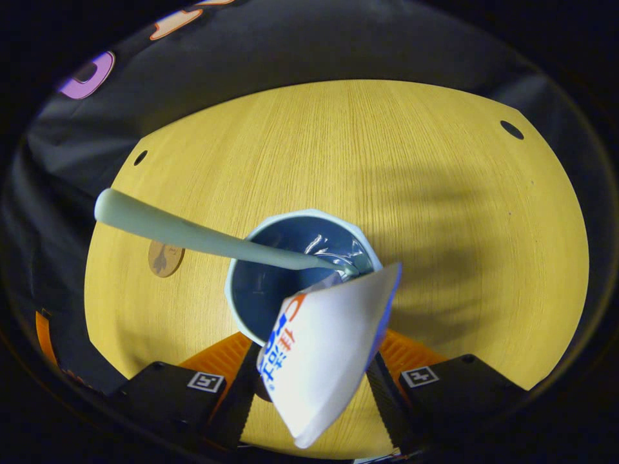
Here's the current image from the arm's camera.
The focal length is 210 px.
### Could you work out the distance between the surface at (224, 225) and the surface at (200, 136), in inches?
10.4 inches

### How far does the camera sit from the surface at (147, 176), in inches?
13.4 inches

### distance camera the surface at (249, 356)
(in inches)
3.5 inches

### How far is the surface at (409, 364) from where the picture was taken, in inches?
2.9 inches

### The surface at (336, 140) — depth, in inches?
9.5 inches

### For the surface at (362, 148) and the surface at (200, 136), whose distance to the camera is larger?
the surface at (200, 136)

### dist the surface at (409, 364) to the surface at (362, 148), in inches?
9.6 inches

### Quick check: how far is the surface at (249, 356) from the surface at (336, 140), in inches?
10.5 inches

